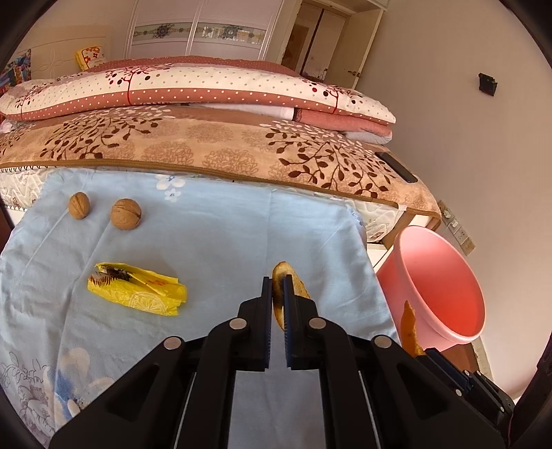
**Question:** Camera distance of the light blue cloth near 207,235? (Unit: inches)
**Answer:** 9.2

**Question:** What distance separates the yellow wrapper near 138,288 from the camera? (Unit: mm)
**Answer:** 141

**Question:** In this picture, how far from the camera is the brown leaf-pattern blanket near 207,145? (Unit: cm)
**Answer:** 37.5

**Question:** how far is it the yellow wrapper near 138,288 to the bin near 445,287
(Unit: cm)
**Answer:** 48.6

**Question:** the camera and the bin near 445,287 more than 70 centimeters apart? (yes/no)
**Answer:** no

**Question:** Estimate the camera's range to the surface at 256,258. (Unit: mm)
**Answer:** 230

